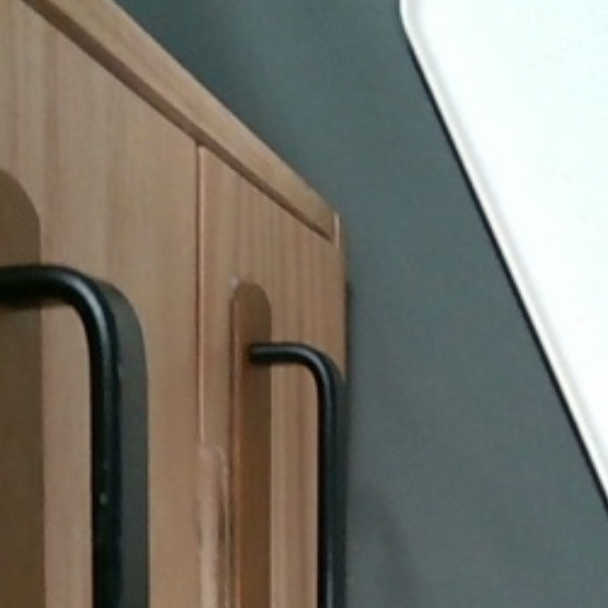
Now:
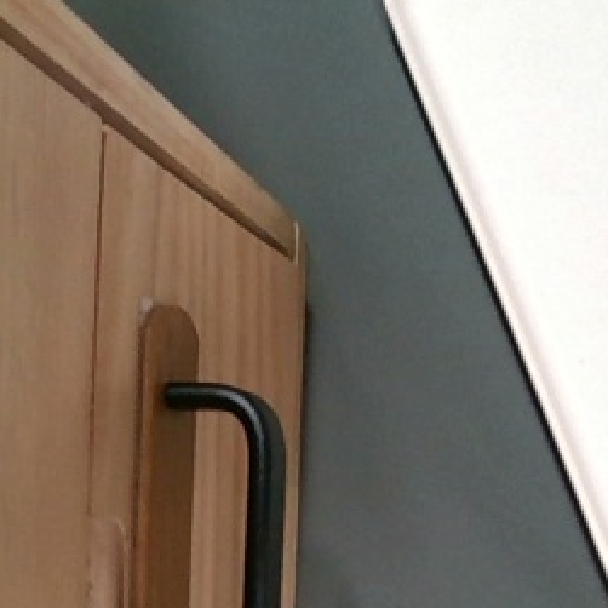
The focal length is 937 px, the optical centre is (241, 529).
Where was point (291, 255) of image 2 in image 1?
[333, 240]
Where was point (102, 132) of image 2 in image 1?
[198, 152]
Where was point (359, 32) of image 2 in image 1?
[382, 51]
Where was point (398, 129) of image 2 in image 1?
[418, 131]
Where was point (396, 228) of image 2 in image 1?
[419, 214]
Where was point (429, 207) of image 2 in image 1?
[447, 195]
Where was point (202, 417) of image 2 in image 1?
[275, 372]
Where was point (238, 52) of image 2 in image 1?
[280, 71]
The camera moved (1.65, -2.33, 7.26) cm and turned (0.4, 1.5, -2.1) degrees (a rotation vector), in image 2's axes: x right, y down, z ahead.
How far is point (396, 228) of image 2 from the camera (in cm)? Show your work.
In image 1: (419, 214)
Lens distortion: small
With the camera's turn undone = (419, 214) rotated by (-0.4, -1.5, 2.1) degrees = (405, 229)
Shift in x = 405 − 396 = 9 px, too small to triangulate
Estimated depth ≈ 35.8 cm
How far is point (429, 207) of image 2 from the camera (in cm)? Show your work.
In image 1: (447, 195)
Lens distortion: small
With the camera's turn undone = (447, 195) rotated by (-0.4, -1.5, 2.1) degrees = (433, 211)
Shift in x = 433 − 429 = 4 px, too small to triangulate
Estimated depth ≈ 35.3 cm
